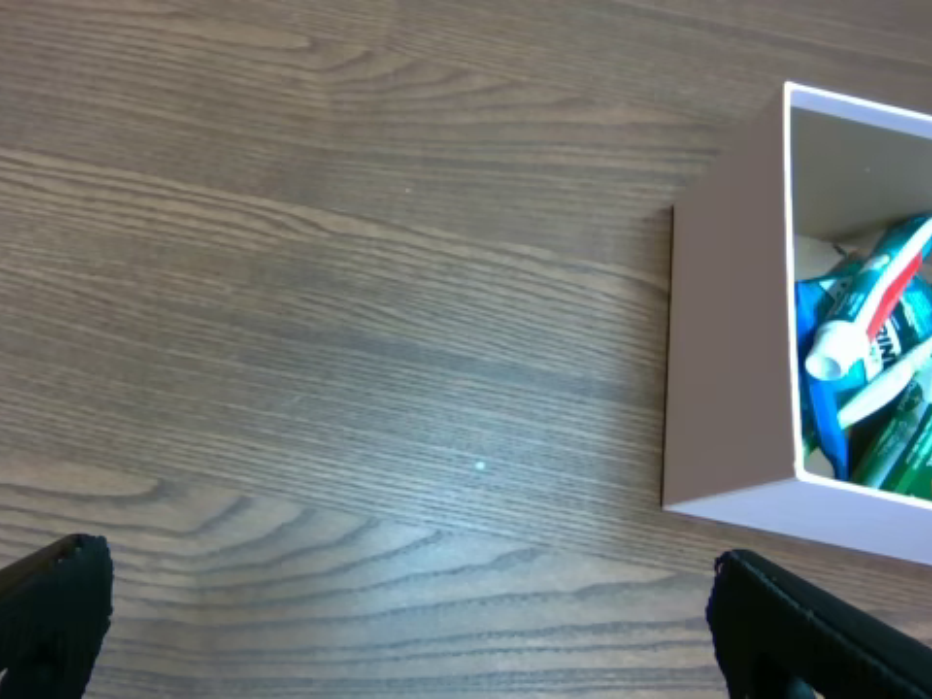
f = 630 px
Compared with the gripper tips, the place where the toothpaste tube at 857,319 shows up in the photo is higher.
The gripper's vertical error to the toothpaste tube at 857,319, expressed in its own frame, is 4.0 cm down.
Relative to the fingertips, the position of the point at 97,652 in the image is lower.
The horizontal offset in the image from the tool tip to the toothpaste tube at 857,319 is 20.5 cm to the right.
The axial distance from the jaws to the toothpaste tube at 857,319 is 19.2 cm.
